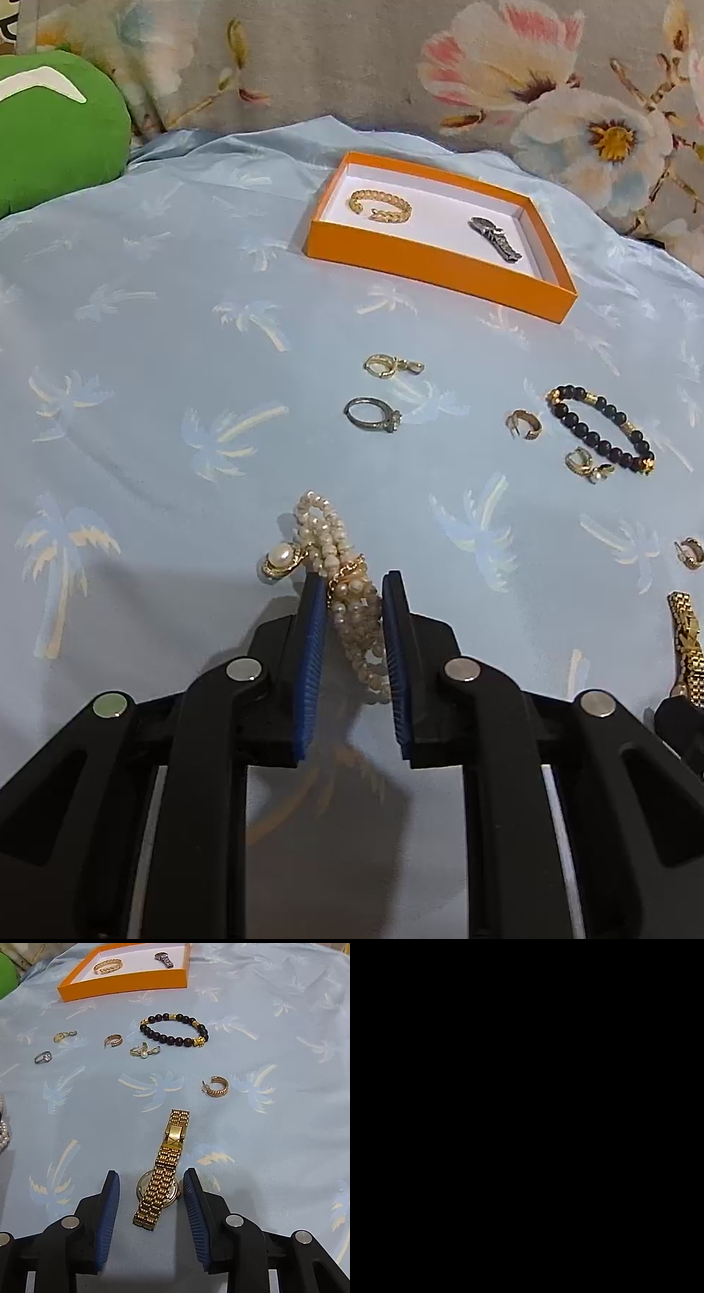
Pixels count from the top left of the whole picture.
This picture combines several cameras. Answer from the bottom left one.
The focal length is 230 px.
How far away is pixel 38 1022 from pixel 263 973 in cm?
36.7

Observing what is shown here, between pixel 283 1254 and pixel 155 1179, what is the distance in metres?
0.079

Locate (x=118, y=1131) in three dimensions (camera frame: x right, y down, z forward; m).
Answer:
(-0.038, 0.009, 0.154)

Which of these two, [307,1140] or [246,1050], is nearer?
[307,1140]

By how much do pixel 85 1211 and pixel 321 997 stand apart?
1.223 ft

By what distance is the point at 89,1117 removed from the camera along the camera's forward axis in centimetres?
16.3

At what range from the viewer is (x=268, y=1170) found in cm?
12.9

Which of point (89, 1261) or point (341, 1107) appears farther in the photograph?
point (341, 1107)

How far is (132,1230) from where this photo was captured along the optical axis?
113 millimetres

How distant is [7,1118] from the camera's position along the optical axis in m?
0.170

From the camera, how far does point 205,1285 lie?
9.3cm

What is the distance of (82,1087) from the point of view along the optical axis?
0.184 metres

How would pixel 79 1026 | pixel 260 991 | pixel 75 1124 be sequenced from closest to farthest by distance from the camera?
pixel 75 1124
pixel 79 1026
pixel 260 991

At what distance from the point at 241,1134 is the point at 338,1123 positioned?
79 millimetres

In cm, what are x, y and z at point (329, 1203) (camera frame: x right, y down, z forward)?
(9.3, 5.0, 11.0)

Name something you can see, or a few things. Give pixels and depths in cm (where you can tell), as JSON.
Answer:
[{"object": "black bead bracelet", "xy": [173, 1029]}, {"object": "gold hoop earring", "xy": [215, 1086]}, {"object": "gold watch", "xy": [167, 1164], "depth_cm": 13.1}]

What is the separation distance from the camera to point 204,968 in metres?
0.350

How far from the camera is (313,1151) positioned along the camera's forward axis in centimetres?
13.3
